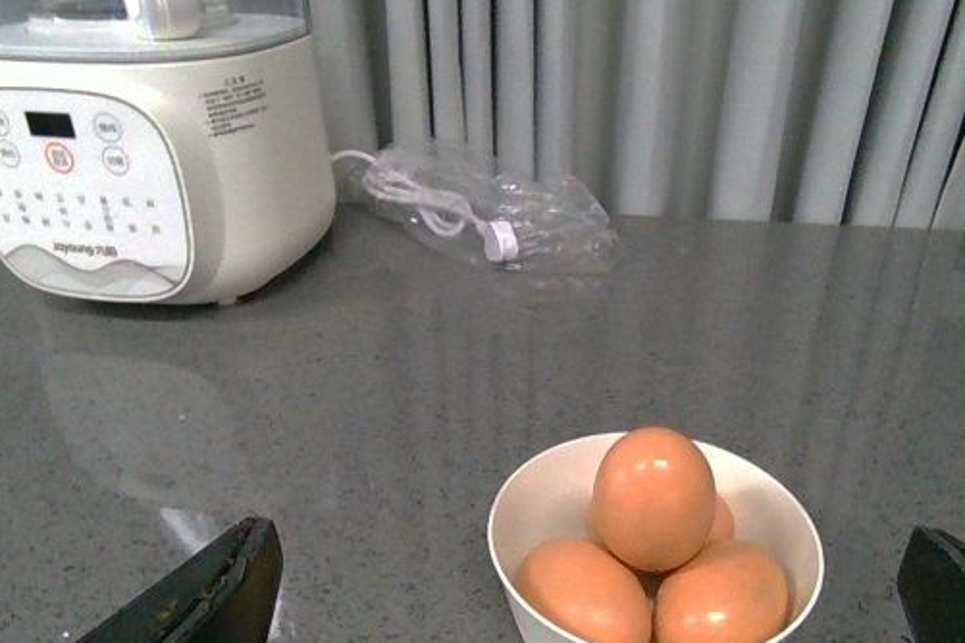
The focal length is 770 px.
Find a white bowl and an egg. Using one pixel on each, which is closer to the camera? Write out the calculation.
White bowl: at (542, 501), depth ≈ 30.3 cm
Egg: at (573, 582), depth ≈ 25.9 cm
Depths: 25.9 < 30.3
Answer: egg
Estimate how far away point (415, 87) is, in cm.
66.3
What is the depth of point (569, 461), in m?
0.31
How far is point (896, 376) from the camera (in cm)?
45.6
